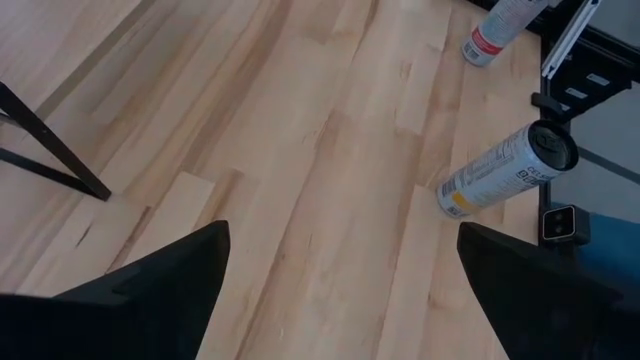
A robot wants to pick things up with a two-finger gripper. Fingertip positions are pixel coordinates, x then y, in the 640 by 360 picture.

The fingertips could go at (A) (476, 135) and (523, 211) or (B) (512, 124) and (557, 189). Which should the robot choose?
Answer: B

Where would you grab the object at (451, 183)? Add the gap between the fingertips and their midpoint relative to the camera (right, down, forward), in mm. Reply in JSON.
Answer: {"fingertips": [[505, 127], [551, 191]], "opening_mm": 78, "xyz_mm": [211, -25, 329]}

